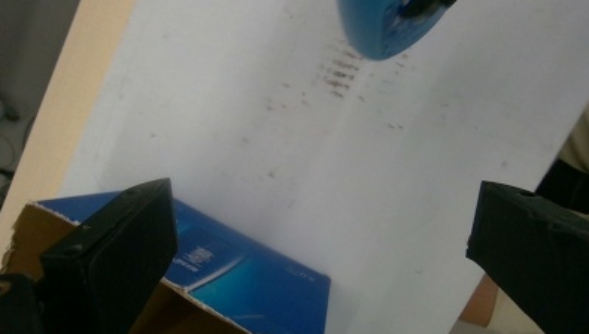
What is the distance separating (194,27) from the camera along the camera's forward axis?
1.260 feet

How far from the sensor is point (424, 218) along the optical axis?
35.9 centimetres

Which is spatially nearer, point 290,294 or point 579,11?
point 290,294

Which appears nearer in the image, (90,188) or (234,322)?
(234,322)

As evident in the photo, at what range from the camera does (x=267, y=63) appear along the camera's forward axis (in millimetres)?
374

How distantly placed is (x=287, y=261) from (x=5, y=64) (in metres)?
1.38

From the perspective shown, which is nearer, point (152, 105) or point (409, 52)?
point (409, 52)

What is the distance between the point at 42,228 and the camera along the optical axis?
25.8 centimetres

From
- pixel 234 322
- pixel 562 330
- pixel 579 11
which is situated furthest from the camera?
pixel 579 11

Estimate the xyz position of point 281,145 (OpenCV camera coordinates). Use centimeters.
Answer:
(-1.6, -2.5, 37.6)

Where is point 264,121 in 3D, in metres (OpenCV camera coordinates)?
(-0.035, -0.053, 0.378)

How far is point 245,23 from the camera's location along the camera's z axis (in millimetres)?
376

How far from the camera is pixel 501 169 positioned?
0.35 meters

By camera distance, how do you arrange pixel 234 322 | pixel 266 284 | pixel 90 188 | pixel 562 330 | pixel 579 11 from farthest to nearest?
pixel 90 188, pixel 579 11, pixel 266 284, pixel 234 322, pixel 562 330

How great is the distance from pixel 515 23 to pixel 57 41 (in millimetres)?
1343

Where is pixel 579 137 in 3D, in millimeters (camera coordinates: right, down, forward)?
(411, -42, 469)

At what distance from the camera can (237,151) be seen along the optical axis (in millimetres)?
383

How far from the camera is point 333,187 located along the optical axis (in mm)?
370

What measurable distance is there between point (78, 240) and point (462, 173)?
0.37 metres

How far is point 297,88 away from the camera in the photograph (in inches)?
14.59

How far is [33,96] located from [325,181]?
1262mm

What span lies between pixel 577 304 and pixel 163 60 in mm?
422

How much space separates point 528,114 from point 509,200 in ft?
1.08
